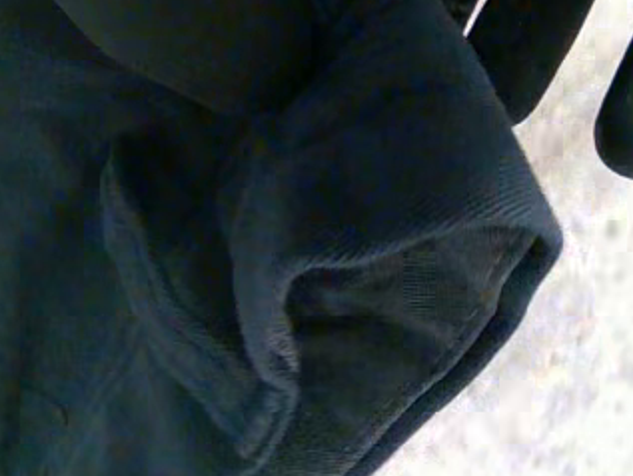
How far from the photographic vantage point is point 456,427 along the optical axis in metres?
0.706

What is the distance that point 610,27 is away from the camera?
655 millimetres

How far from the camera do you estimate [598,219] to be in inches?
25.87

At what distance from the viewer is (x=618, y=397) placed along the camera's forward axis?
0.645 meters

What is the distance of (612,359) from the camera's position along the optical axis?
648mm

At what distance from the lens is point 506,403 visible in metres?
0.687

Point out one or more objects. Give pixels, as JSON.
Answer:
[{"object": "dark cloth", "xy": [326, 279]}]

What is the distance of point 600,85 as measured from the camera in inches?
25.86
